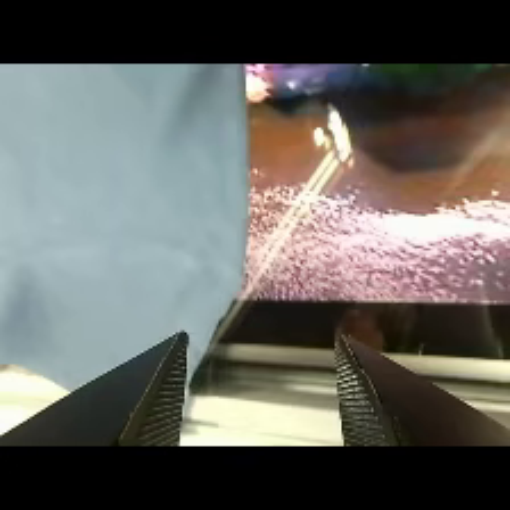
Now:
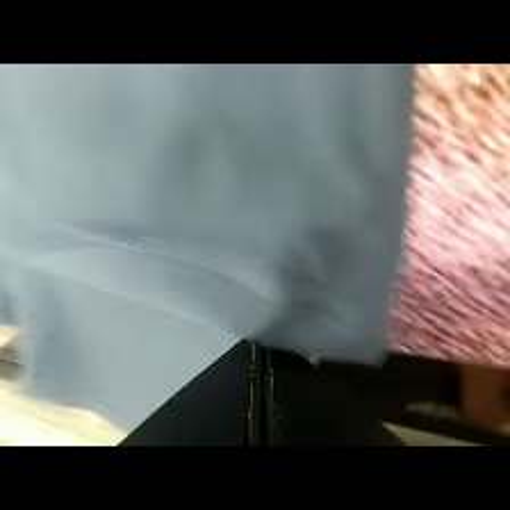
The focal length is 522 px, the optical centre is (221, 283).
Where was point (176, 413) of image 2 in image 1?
on the gripper
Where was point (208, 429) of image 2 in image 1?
on the gripper
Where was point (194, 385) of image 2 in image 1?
on the gripper
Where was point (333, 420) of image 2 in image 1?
on the gripper
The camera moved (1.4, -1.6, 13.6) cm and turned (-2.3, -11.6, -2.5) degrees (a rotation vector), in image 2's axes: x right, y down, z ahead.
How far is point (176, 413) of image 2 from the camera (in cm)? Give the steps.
Match in image 1: it moves with the camera, so can't triangulate
Depth ≈ 11.5 cm
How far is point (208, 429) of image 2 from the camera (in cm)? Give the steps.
Match in image 1: it moves with the camera, so can't triangulate
Depth ≈ 10.7 cm
